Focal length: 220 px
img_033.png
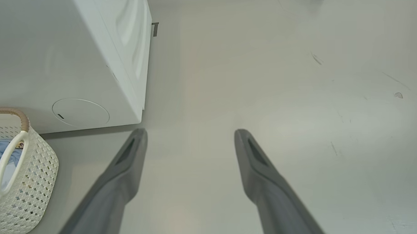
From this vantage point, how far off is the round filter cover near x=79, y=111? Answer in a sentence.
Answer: In camera coordinates, the round filter cover near x=79, y=111 has a depth of 41.4cm.
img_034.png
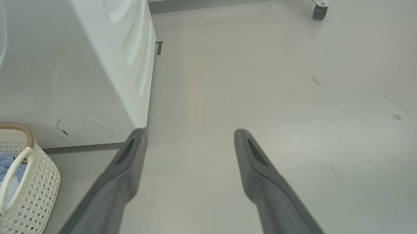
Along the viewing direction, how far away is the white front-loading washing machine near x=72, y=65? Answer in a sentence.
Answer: Relative to the camera, the white front-loading washing machine near x=72, y=65 sits at a depth of 30.5cm.
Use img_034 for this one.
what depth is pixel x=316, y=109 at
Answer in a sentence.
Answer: The depth at pixel x=316, y=109 is 57.3cm.
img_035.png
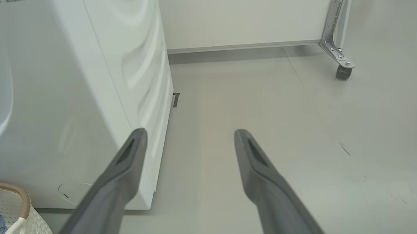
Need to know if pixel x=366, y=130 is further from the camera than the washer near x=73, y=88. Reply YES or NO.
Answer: YES.
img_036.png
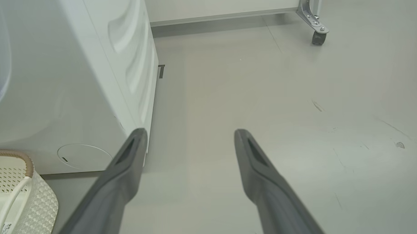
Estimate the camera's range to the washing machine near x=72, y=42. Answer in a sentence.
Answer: Looking through the camera, the washing machine near x=72, y=42 is about 24.6cm away.
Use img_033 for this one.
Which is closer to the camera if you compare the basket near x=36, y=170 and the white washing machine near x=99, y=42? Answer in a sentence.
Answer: When the basket near x=36, y=170 and the white washing machine near x=99, y=42 are compared by distance to the camera, the closer is the white washing machine.
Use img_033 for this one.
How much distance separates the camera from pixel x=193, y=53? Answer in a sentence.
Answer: Pixel x=193, y=53 sits 65.1cm from the camera.
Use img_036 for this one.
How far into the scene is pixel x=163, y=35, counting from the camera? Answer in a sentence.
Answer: Pixel x=163, y=35 lies at roughly 95.3cm from the camera.
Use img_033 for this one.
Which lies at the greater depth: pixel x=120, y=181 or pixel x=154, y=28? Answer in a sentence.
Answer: From the camera's viewpoint, the farther of pixel x=120, y=181 and pixel x=154, y=28 is pixel x=154, y=28.
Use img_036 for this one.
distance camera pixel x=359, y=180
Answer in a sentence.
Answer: From the lens, pixel x=359, y=180 is about 49.0cm away.
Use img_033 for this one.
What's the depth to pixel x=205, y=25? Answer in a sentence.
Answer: The depth of pixel x=205, y=25 is 73.3cm.
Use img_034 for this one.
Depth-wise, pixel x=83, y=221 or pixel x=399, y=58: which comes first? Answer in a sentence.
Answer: Comparing how far pixel x=83, y=221 and pixel x=399, y=58 are from the camera, the nearer is pixel x=83, y=221.
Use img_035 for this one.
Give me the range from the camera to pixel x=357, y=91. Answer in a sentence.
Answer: The distance between the lens and pixel x=357, y=91 is 75.8cm.
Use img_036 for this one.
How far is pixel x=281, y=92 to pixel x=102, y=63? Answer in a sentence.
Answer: distance from pixel x=281, y=92 to pixel x=102, y=63 is roughly 52.6cm
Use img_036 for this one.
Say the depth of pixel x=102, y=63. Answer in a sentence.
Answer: Pixel x=102, y=63 sits 30.3cm from the camera.
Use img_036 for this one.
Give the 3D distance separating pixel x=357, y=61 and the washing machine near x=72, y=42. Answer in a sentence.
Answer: The vector from pixel x=357, y=61 to the washing machine near x=72, y=42 has a length of 84.4cm.
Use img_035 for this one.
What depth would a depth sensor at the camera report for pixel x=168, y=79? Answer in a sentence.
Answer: Relative to the camera, pixel x=168, y=79 sits at a depth of 68.4cm.
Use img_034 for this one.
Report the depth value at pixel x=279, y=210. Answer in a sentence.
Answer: In camera coordinates, pixel x=279, y=210 has a depth of 6.9cm.
